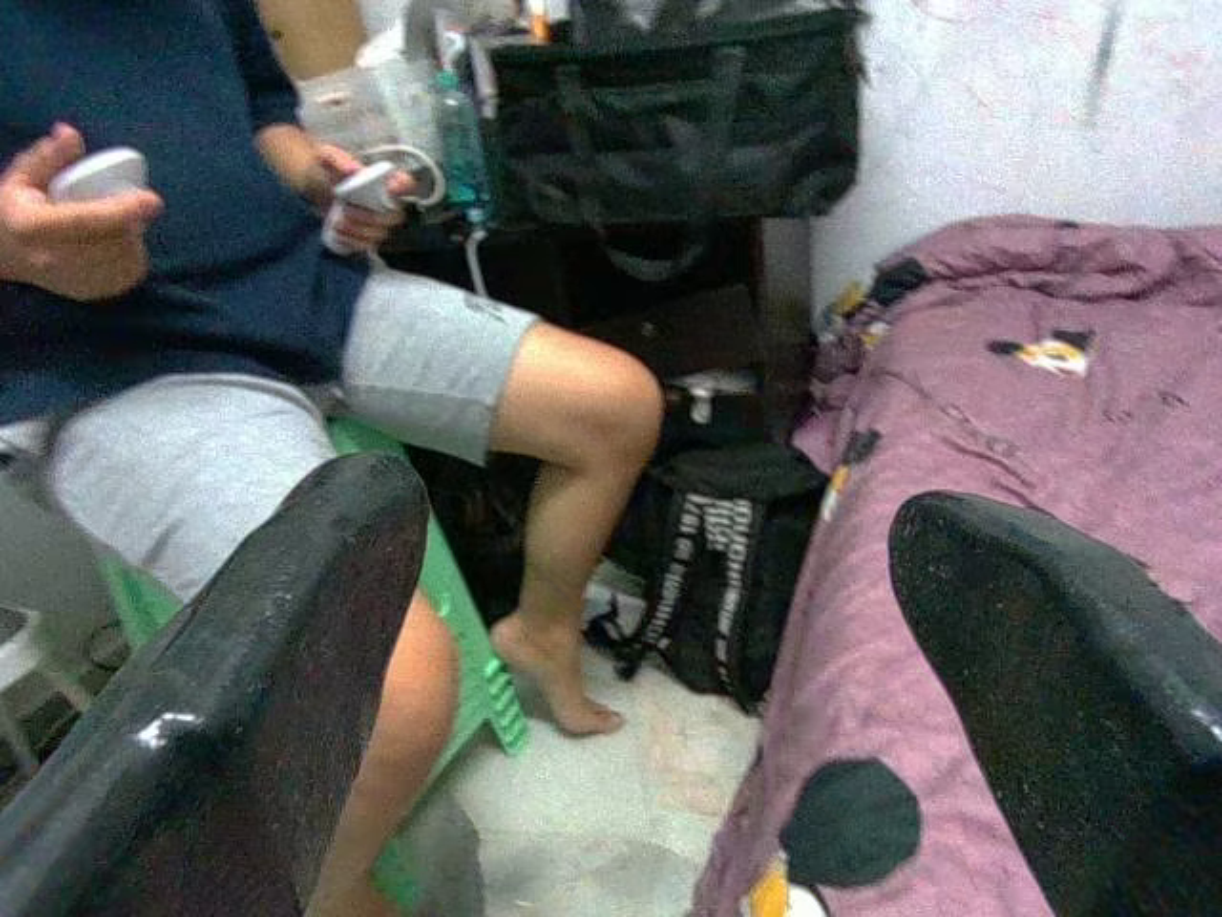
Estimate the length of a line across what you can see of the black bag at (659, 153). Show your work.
Physical span ≈ 45.9 cm
Edge pixels: (493, 174), (857, 128)
Span in the image = sqrt((857 - 493)^2 + (174 - 128)^2) = 367 px
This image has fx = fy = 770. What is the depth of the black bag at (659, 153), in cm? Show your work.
Distance = focal length * physical span / span in the image = 770 * 45.9 / 367 = 96.3 cm
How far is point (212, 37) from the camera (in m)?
0.66
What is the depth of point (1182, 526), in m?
0.64
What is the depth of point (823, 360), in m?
1.28
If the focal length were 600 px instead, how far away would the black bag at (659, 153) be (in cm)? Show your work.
Distance = focal length * physical span / span in the image = 600 * 45.9 / 367 = 75.0 cm
